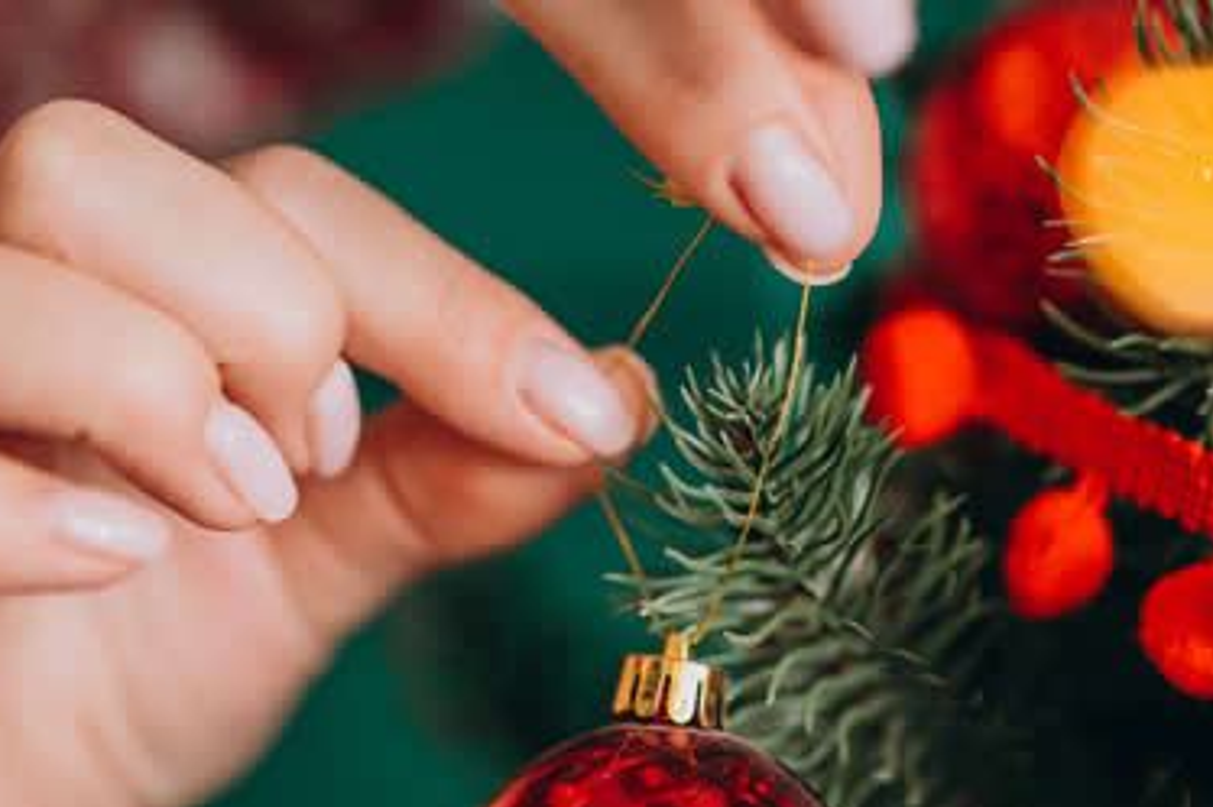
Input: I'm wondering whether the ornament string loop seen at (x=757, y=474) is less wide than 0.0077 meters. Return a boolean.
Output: false
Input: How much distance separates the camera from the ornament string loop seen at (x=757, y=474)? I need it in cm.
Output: roughly 20.9 centimeters
